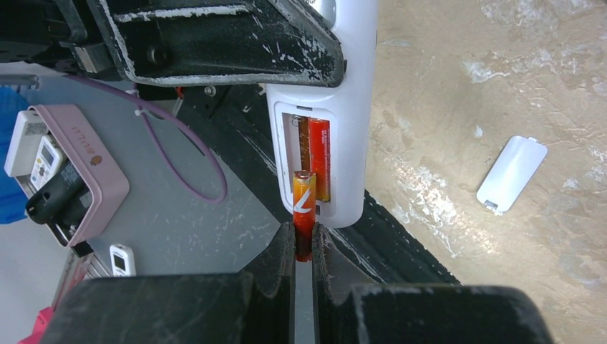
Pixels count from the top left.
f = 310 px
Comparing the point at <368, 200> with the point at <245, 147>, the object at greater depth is the point at <245, 147>.
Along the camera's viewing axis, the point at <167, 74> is 11.7cm out.
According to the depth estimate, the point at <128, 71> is 11.5cm from the camera.
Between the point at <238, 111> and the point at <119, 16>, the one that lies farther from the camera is the point at <238, 111>.
